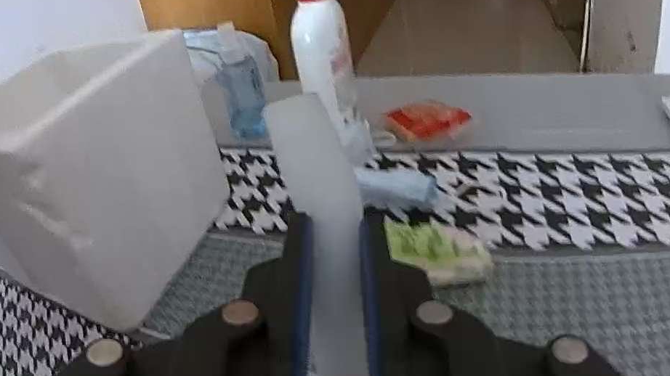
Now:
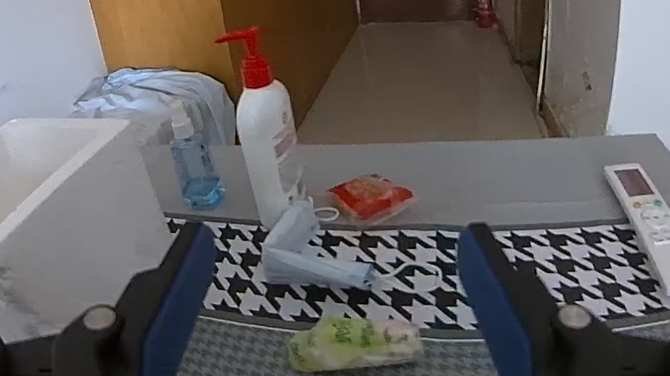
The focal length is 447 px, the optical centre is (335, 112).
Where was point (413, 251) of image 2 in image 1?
[474, 173]
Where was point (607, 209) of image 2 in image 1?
[666, 139]
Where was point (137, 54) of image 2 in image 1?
[178, 13]
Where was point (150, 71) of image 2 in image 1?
[192, 31]
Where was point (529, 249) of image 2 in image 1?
[593, 172]
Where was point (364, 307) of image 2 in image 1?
[426, 225]
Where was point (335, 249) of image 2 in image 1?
[393, 171]
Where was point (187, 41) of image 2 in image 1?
out of view
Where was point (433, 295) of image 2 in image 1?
[498, 214]
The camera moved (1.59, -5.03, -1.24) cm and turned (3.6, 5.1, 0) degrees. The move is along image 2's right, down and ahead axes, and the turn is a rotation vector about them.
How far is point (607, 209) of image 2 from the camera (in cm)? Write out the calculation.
Same point in image 1: (666, 139)
Lens distortion: too large to triangulate
Depth ≈ 38.7 cm
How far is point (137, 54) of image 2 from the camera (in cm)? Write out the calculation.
Same point in image 1: (178, 13)
Lens distortion: too large to triangulate
Depth ≈ 159.7 cm
